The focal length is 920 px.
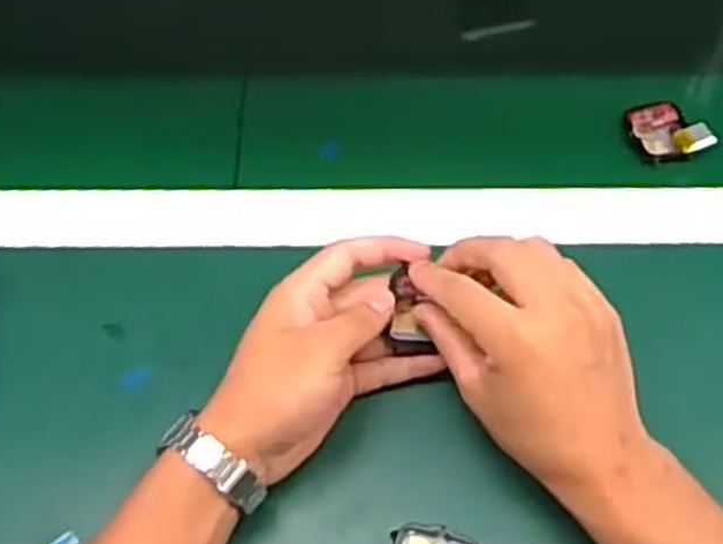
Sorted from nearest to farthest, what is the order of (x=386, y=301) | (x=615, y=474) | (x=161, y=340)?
(x=615, y=474)
(x=386, y=301)
(x=161, y=340)

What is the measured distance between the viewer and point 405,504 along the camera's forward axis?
467mm

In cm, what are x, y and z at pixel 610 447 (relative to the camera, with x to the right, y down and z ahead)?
(11.3, 8.0, 41.1)

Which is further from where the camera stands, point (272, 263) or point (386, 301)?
point (272, 263)

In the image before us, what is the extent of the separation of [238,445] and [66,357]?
14.9 centimetres

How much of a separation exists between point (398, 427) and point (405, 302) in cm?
6.7

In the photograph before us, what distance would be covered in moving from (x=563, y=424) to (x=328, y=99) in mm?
322

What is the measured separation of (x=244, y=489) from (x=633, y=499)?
0.585 ft

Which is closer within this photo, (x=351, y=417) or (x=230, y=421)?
(x=230, y=421)

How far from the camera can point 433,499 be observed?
1.535ft

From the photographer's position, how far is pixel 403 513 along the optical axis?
0.464 metres

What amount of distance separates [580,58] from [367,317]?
0.772 meters

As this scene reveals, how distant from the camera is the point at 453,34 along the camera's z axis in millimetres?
1247

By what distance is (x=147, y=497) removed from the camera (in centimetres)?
41.8

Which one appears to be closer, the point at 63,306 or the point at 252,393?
the point at 252,393

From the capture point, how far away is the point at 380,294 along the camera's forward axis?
1.572 feet

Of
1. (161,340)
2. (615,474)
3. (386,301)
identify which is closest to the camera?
(615,474)

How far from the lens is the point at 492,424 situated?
0.433 m

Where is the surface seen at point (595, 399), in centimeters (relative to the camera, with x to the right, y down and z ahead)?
(10.5, 5.7, 40.8)

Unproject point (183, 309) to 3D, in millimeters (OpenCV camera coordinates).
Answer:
(-102, 22, 533)

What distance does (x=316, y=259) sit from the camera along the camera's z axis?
469mm

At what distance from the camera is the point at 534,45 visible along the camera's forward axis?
1.148m

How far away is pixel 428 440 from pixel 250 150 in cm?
23.0
